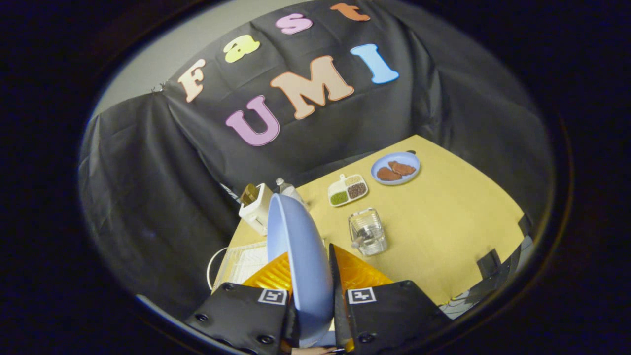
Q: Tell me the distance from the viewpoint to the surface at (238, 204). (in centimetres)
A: 106.1 centimetres.
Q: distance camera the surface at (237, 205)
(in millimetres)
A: 1046 millimetres.
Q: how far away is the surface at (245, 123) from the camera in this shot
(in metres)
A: 0.806 metres.
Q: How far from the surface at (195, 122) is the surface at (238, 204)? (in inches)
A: 29.1 inches.
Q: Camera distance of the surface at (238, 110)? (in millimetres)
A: 751 millimetres.
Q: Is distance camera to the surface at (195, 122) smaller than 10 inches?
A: No.
